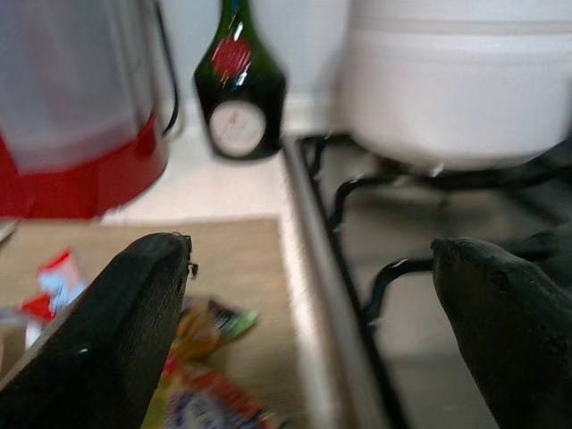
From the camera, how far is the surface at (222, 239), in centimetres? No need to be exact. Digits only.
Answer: 28
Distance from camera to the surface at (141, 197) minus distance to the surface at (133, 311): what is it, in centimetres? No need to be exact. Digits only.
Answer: 27
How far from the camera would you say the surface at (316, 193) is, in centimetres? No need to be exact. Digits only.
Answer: 32
